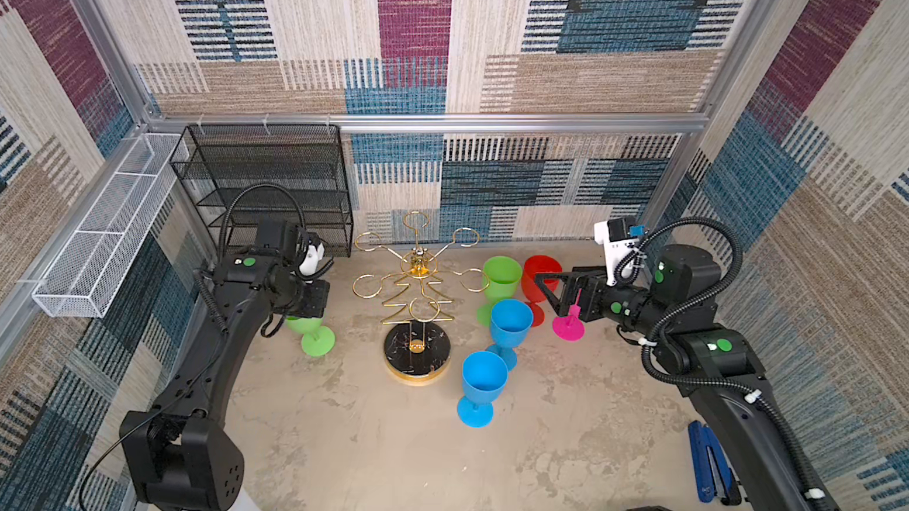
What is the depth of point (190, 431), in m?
0.431
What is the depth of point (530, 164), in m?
1.082
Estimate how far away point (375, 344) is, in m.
1.033
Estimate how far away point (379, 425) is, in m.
0.908
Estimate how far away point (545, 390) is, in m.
0.956
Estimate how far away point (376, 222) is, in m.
1.209
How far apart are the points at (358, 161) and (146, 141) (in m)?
0.446
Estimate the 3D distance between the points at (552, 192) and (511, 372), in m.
0.485
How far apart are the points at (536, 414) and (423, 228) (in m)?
0.573
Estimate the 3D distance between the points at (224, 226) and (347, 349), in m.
0.445
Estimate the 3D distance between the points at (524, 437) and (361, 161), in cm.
71.8
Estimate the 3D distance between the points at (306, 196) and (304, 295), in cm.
49.7
